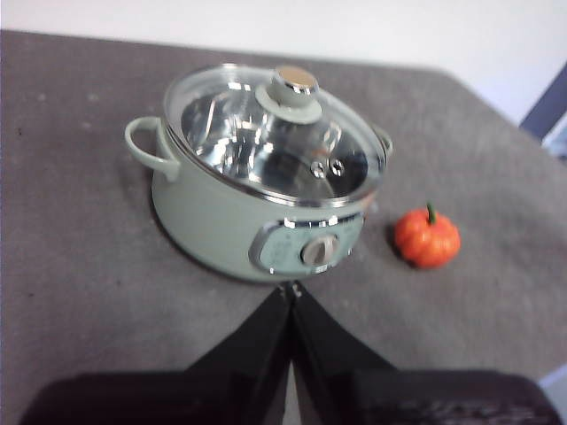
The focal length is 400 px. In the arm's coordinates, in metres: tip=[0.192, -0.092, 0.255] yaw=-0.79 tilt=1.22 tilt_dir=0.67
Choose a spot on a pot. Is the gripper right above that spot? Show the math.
Pot: at (221, 221)
Going straight down, the gripper lands: below the image
Error right in the image ≈ -0.021 m
Error up in the image ≈ 0.190 m
Image right, in the arm's axes = (cos(yaw), sin(yaw)) = (cos(-0.79), sin(-0.79)) = (0.704, -0.710)
Image up, in the arm's axes = (-sin(yaw), cos(yaw)) = (0.710, 0.704)
Move = error right × image right + error up × image up = -0.021 × (0.704, -0.710) + 0.190 × (0.710, 0.704) = (0.120, 0.149) m
Goal = tip + move = (0.192, -0.092) + (0.120, 0.149) = (0.312, 0.057) m
Length of the move = √(0.120² + 0.149²) = 0.191 m
Lined up (within 0.02 m)? 0.191 ≥ 0.02, so no
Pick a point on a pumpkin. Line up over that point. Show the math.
Pumpkin: at (428, 239)
Going straight down, the gripper lands: below the image
Error right in the image ≈ 0.237 m
Error up in the image ≈ 0.275 m
Image right, in the arm's axes = (cos(yaw), sin(yaw)) = (cos(-0.79), sin(-0.79)) = (0.704, -0.710)
Image up, in the arm's axes = (-sin(yaw), cos(yaw)) = (0.710, 0.704)
Move = error right × image right + error up × image up = 0.237 × (0.704, -0.710) + 0.275 × (0.710, 0.704) = (0.362, 0.025) m
Goal = tip + move = (0.192, -0.092) + (0.362, 0.025) = (0.554, -0.067) m
Length of the move = √(0.362² + 0.025²) = 0.363 m
Lined up to begin with (within 0.02 m)? 0.363 ≥ 0.02, so no
